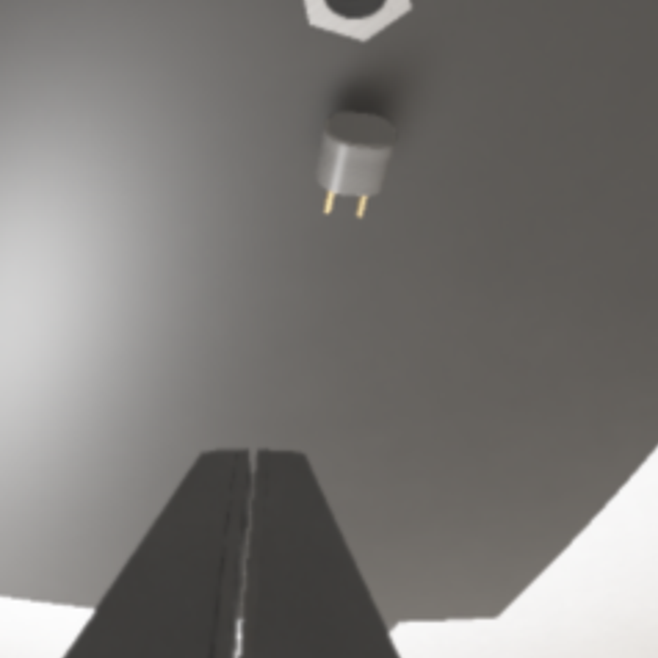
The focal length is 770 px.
Q1. Is the spot at pixel x=128, y=219 more distant from the camera than 50 centimetres? Format: JSON
A1. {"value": false}

Q2. What's the straight distance from the spot at pixel x=178, y=438 over to the nut at pixel x=355, y=6? (in centimeters) Format: JSON
A2. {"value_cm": 29.4}

Q3. Camera distance of the nut at pixel x=355, y=6? (in centimeters) Format: JSON
A3. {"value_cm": 23.2}

Q4. Does the charger at pixel x=355, y=156 fall at a range of less than 20 centimetres from the camera? Format: JSON
A4. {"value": false}

Q5. Please tell me the depth of the spot at pixel x=258, y=53 as seen from the camera. (in centimeters) Format: JSON
A5. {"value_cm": 25.4}

Q6. How far back from the lens is the spot at pixel x=358, y=504? (in centimeters) Format: JSON
A6. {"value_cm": 52.9}

Q7. How far away does the spot at pixel x=178, y=438 sit from the point where this was shot? (in centimeters) Format: JSON
A7. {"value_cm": 45.3}

Q8. What's the depth of the spot at pixel x=504, y=111 in this frame? (in centimeters) Format: JSON
A8. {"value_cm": 27.6}

